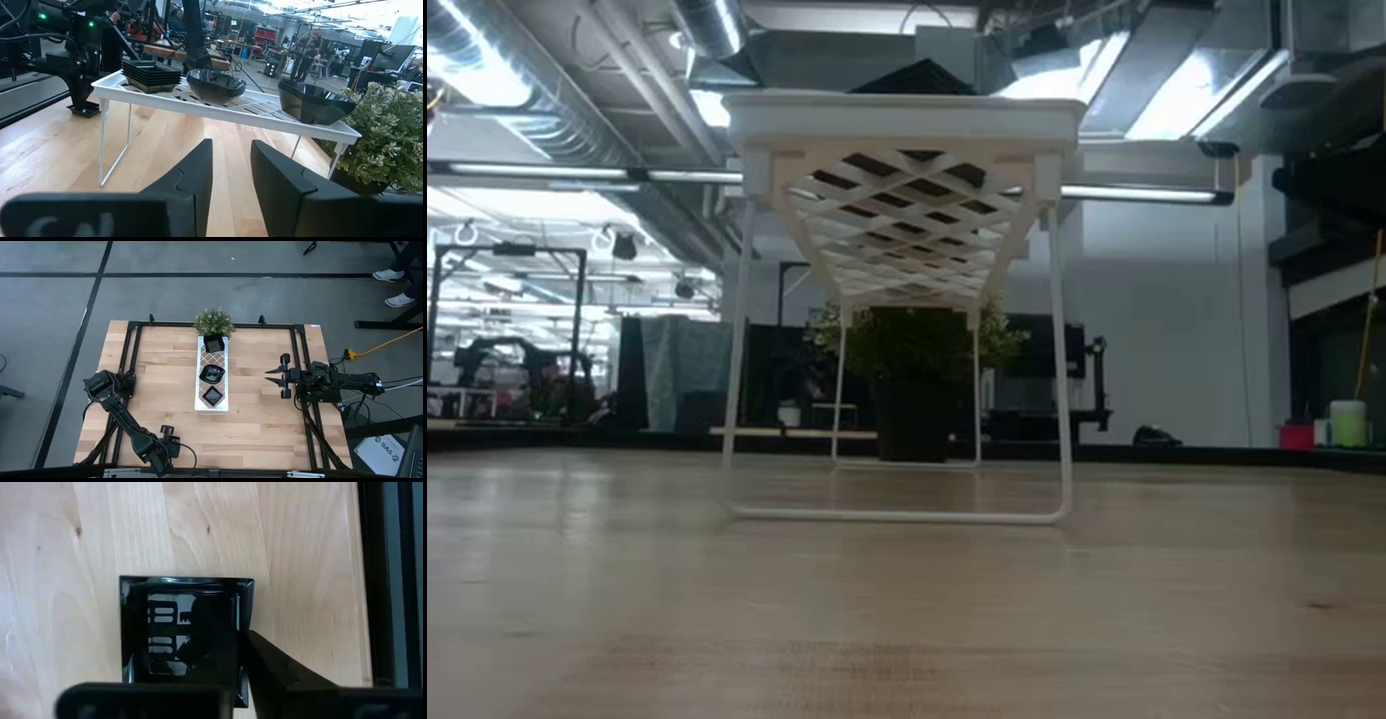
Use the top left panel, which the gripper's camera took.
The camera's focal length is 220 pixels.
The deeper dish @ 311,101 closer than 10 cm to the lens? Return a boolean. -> false
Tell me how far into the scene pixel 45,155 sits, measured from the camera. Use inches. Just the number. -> 13.6
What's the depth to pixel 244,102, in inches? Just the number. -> 12.9
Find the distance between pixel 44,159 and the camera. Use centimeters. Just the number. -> 33.5
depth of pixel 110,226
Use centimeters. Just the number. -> 3.5
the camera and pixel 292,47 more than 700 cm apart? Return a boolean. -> false
